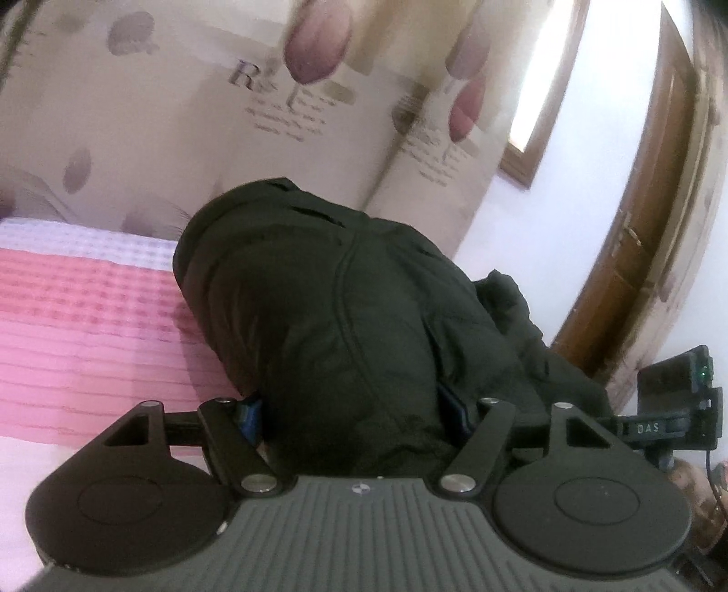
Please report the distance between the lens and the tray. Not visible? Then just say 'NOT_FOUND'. NOT_FOUND
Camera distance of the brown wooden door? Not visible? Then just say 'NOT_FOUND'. 108 centimetres.
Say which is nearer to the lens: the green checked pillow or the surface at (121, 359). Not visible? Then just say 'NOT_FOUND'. NOT_FOUND
